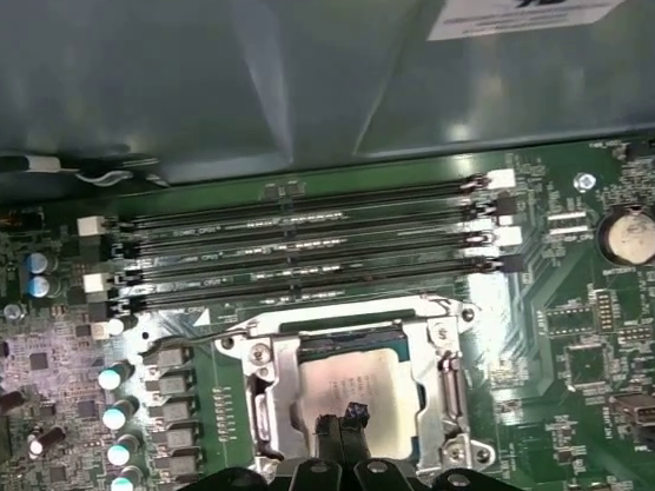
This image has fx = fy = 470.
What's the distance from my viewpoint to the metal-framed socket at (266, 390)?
173 mm

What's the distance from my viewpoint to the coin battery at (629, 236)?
184 mm

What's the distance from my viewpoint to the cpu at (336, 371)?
176 mm

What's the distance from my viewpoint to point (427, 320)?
181 mm

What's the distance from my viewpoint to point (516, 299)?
188 mm

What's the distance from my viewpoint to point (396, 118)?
136 mm

